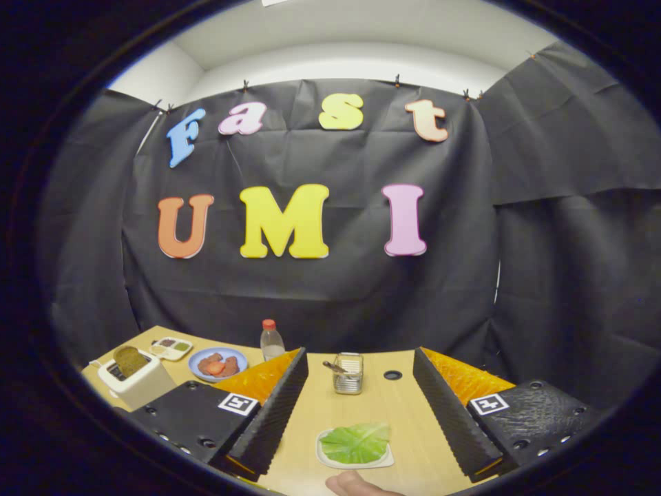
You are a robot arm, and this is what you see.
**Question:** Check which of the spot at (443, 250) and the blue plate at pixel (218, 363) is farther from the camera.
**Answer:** spot at (443, 250)

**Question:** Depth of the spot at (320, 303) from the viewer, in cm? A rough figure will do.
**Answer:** 83

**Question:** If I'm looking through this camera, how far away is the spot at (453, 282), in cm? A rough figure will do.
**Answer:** 77

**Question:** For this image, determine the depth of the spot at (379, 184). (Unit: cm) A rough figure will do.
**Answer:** 81

